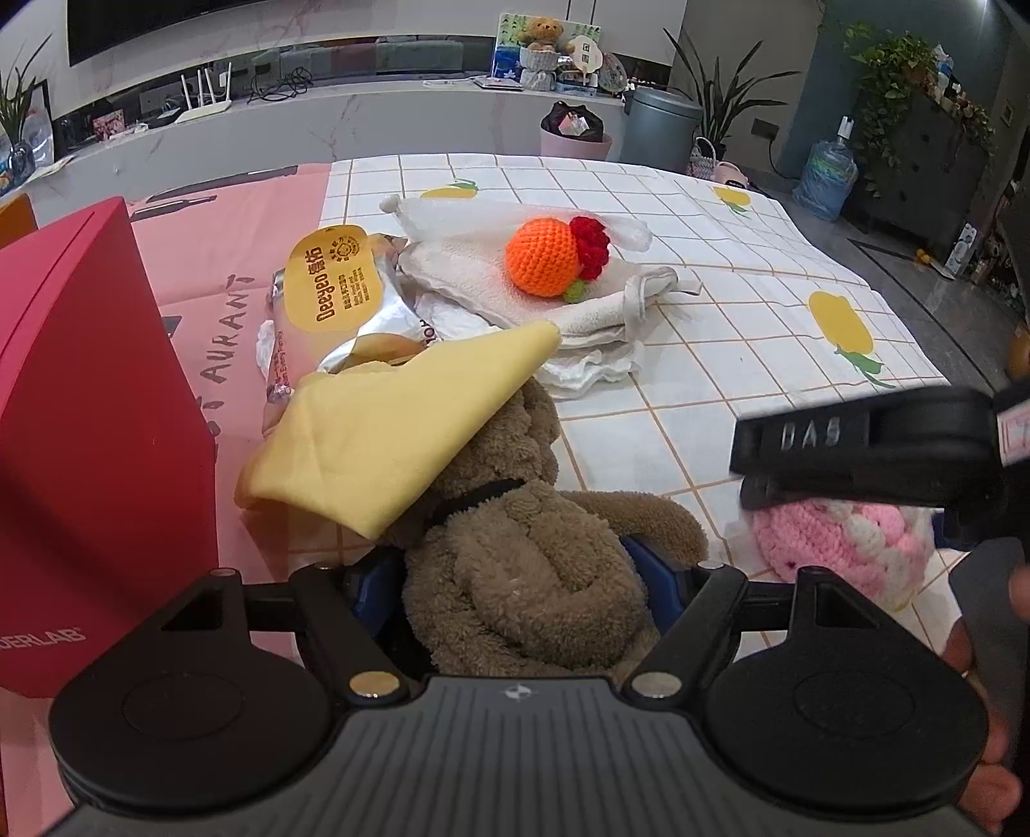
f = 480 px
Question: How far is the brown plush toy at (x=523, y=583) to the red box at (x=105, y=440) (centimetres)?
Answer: 11.0 centimetres

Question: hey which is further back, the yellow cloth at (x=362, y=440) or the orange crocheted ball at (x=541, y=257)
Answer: the orange crocheted ball

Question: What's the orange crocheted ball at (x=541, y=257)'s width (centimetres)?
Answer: 3.7 centimetres

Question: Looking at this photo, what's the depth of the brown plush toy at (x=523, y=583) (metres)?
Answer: 0.104 metres

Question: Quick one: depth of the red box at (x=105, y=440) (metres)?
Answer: 0.087 metres

